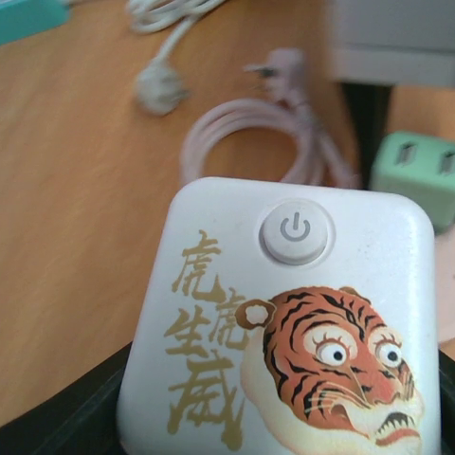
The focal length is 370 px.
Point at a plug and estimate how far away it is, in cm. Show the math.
Location: (160, 90)
Edges: (142, 106), (175, 72)
Size in pixels = √((175 - 142)² + (106 - 72)²) = 47 px
Real size ≈ 3.7 cm
Distance = focal length · real size / size in pixels = 370 · 3.7 / 47 = 29.1 cm
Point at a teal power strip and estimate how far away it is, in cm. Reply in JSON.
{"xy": [7, 21], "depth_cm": 36.0}
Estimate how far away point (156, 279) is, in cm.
7.2
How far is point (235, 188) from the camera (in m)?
0.078
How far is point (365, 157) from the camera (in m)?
0.173
